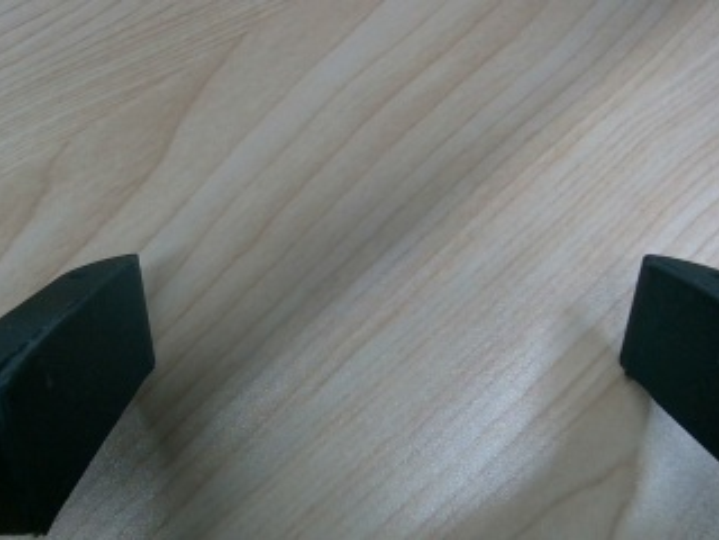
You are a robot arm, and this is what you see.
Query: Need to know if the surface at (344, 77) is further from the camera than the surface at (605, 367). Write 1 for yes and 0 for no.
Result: 1
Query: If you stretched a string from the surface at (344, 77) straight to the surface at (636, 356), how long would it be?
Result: 9.1 cm
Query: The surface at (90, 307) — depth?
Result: 7.0 cm
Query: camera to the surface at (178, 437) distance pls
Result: 9.2 cm
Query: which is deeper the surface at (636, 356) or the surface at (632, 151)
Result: the surface at (632, 151)
